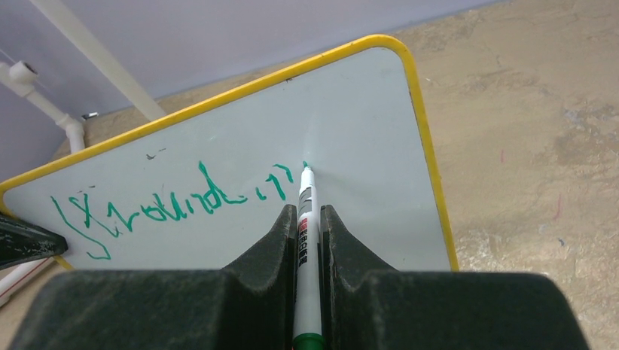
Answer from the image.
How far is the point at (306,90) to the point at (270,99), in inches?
Estimated: 0.8 inches.

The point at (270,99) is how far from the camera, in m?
0.192 meters or so.

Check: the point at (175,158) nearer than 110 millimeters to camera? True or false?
false

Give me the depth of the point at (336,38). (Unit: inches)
24.2 inches or so.

